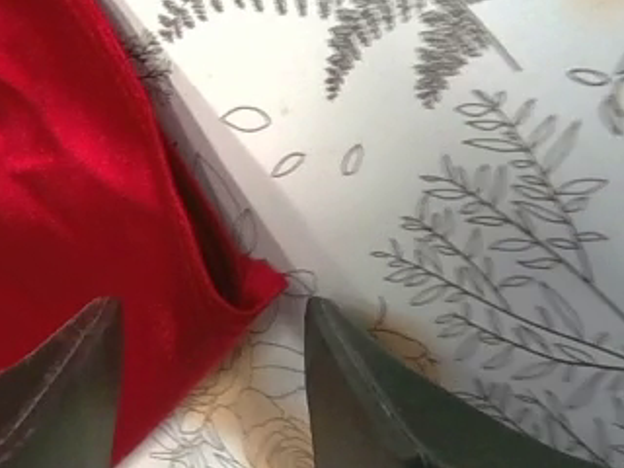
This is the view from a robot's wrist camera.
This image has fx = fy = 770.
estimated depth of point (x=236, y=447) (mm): 181
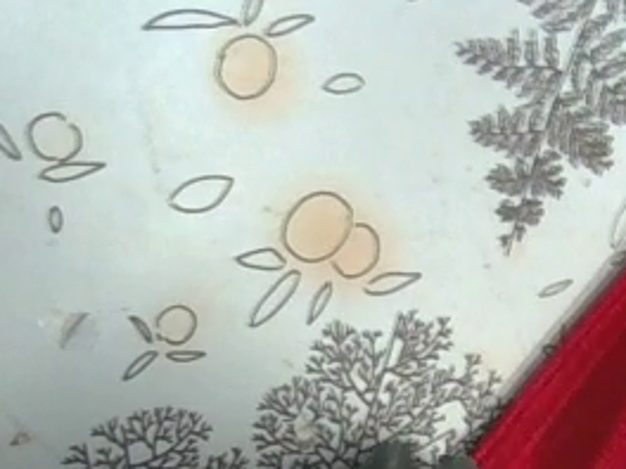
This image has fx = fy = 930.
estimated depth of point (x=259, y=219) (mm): 132
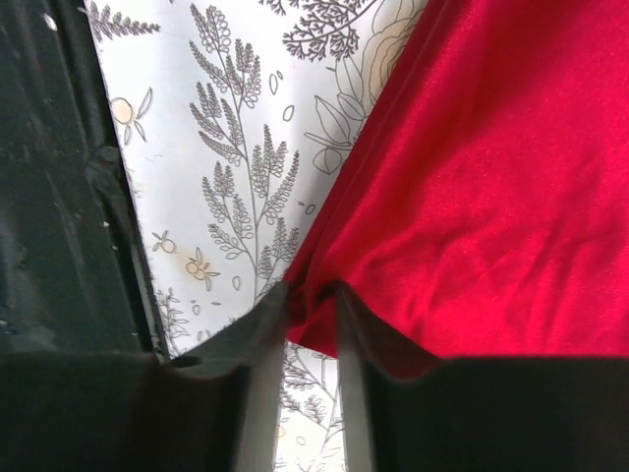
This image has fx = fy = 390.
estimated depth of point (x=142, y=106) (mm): 131
